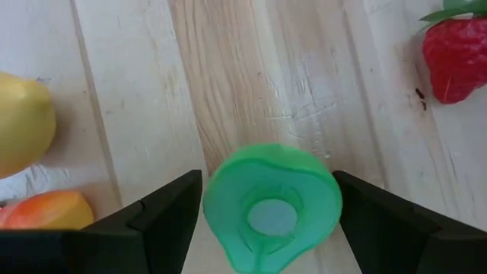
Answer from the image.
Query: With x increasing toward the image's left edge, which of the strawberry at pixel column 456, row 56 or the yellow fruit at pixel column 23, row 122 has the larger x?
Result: The yellow fruit
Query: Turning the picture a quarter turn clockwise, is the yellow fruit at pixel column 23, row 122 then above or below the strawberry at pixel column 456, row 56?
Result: Above
